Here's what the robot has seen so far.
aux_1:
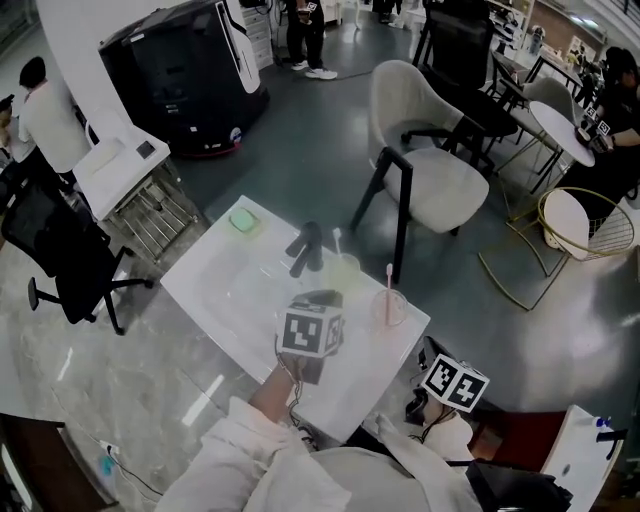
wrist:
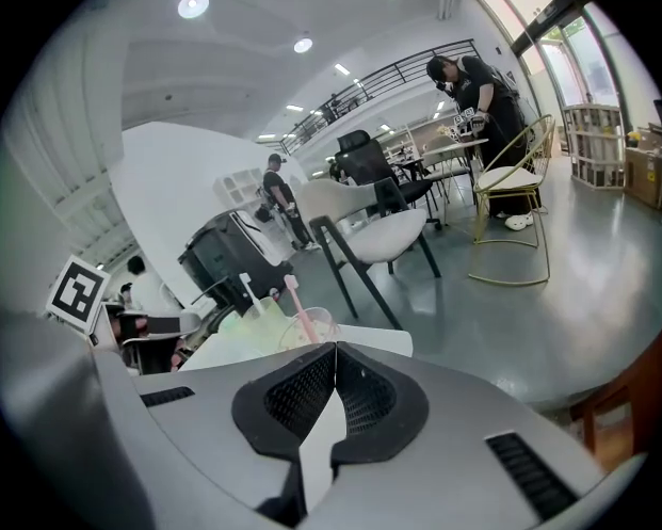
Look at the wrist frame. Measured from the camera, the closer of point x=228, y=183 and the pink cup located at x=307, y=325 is the pink cup located at x=307, y=325.
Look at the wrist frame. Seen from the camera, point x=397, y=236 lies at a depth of 55.9 centimeters.
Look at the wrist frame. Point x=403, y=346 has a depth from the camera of 19.9 centimeters.
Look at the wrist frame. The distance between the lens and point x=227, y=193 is 230.3 centimeters.
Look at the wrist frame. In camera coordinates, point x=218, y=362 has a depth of 38.2 centimeters.
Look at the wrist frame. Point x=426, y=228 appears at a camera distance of 137.8 centimeters.
